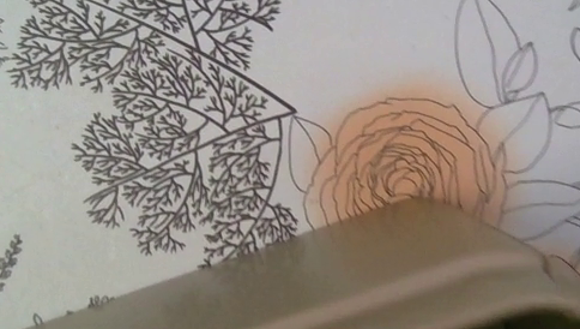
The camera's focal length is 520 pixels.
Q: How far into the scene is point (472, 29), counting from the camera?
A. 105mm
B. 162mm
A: A
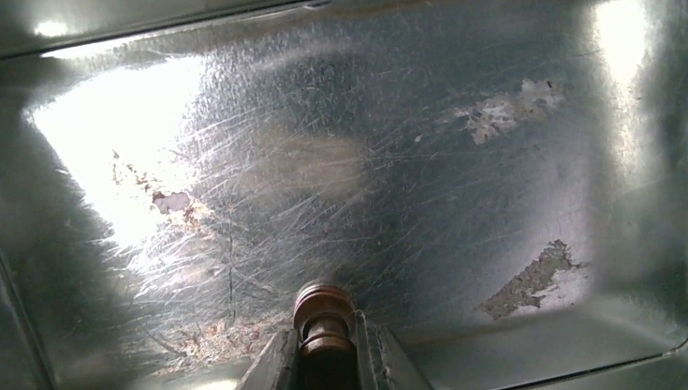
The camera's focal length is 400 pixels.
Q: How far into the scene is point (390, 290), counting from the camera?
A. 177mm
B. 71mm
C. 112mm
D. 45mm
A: C
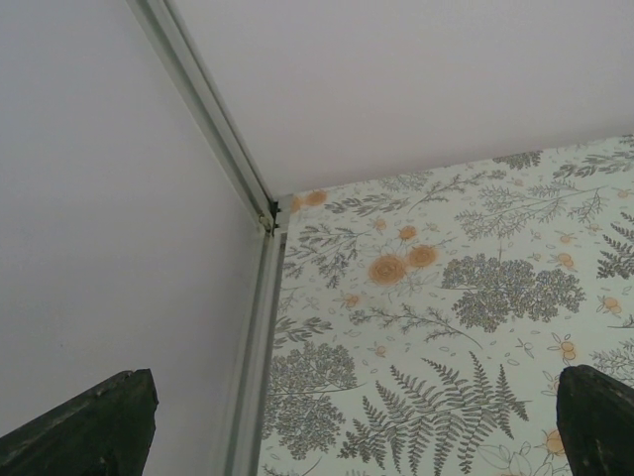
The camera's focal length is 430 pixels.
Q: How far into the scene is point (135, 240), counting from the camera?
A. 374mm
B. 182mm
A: A
